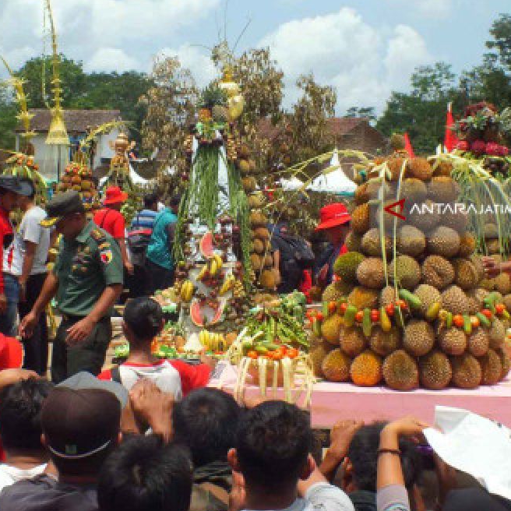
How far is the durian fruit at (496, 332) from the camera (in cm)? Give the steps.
Opposite edges: (499, 320), (491, 347)
Real size ~ 14.9 cm
Size in pixels = sqrt((499 - 491)**2 + (347 - 320)**2) = 28 px
Focal length ~ 810 px
Depth = focal length * real size / size in pixels = 810 * 14.9 / 28 = 431.0 cm
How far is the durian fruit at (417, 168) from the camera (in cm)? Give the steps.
Opposite edges: (405, 171), (433, 171)
Real size ~ 14.2 cm
Size in pixels = 433 - 405 = 28 px
Depth = focal length * real size / size in pixels = 810 * 14.2 / 28 = 410.8 cm
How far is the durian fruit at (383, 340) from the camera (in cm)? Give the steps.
Opposite edges: (368, 342), (400, 342)
Real size ~ 16.1 cm
Size in pixels = 400 - 368 = 32 px
Depth = focal length * real size / size in pixels = 810 * 16.1 / 32 = 407.5 cm
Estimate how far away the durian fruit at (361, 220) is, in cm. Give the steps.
Opposite edges: (361, 204), (360, 234)
Real size ~ 15.8 cm
Size in pixels = sqrt((361 - 360)**2 + (234 - 204)**2) = 30 px
Depth = focal length * real size / size in pixels = 810 * 15.8 / 30 = 426.6 cm
